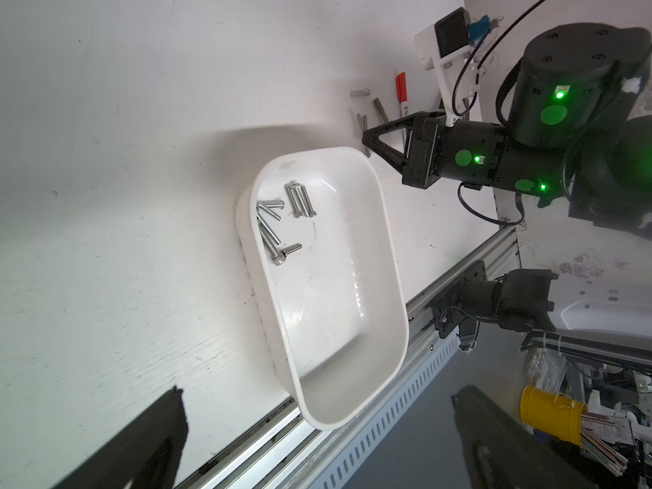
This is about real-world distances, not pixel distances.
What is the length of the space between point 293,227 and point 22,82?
0.744 ft

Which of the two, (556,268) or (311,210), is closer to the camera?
(311,210)

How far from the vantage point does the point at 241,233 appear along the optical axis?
25.9 cm

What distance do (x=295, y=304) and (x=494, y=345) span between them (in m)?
0.52

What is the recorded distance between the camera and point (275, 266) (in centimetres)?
29.4

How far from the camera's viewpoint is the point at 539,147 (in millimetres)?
235

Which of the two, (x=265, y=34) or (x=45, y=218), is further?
(x=265, y=34)

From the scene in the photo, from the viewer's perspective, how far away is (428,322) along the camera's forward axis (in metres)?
0.46

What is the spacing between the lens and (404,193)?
43.4cm

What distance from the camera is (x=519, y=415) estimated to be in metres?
0.69

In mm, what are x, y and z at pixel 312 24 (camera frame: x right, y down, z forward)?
(-17, -249, 336)

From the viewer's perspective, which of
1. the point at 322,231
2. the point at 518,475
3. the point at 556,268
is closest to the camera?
the point at 518,475

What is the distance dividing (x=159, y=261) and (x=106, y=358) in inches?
3.01

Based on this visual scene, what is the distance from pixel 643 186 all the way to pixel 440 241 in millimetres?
289

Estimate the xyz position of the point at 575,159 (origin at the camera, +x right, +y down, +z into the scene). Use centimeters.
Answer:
(19.8, -6.3, 22.2)

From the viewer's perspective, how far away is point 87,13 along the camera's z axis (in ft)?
0.68

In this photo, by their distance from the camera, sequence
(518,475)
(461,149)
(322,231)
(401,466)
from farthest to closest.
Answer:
(401,466), (322,231), (461,149), (518,475)

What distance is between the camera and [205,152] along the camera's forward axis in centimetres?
25.6

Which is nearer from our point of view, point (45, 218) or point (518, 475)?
point (518, 475)

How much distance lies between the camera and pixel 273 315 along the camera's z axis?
235 mm

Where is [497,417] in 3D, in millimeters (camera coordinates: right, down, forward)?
(47, 44, 76)

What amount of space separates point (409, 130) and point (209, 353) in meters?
0.30

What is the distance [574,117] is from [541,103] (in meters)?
0.03
